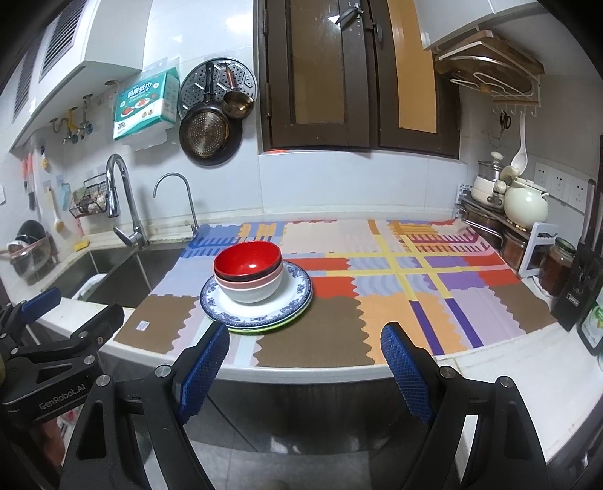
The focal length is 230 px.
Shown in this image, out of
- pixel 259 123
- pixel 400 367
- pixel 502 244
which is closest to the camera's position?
pixel 400 367

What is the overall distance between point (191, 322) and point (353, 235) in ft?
1.654

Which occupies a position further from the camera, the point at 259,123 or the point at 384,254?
the point at 259,123

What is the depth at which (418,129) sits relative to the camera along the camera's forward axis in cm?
68.7

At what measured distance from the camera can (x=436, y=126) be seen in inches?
26.47

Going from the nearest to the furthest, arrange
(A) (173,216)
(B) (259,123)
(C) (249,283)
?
(C) (249,283) → (B) (259,123) → (A) (173,216)

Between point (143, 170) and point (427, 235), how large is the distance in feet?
3.468

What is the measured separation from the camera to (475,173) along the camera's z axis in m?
0.678

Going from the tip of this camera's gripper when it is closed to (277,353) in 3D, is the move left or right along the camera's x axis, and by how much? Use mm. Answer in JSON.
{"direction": "left", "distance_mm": 42}

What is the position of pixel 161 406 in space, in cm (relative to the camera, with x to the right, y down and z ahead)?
(-4.5, 4.6, 5.1)

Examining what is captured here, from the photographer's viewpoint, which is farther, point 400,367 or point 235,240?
point 235,240

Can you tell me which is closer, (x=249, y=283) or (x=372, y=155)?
(x=249, y=283)

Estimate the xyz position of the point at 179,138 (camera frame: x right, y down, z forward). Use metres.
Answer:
(-0.415, -0.404, 0.614)

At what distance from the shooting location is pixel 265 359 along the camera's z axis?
32.1 centimetres

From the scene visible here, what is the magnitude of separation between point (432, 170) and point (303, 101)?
0.506m

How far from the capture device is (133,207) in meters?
0.665

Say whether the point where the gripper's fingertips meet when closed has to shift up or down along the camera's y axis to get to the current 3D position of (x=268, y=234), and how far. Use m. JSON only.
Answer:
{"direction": "up", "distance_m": 0.116}

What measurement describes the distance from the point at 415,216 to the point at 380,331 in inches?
22.31

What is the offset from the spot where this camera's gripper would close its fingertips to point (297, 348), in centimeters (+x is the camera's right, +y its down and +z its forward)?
(-1.3, 10.0, 21.0)

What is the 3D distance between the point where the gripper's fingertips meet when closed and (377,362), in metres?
0.233

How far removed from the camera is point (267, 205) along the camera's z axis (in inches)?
30.45

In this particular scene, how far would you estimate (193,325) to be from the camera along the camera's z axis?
0.380m

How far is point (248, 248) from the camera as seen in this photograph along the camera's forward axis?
45.0cm

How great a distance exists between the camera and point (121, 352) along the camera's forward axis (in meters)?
0.315

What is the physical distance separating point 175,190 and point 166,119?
282 mm

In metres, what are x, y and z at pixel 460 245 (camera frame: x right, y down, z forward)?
(0.489, -0.043, 0.614)

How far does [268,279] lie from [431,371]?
0.324 m
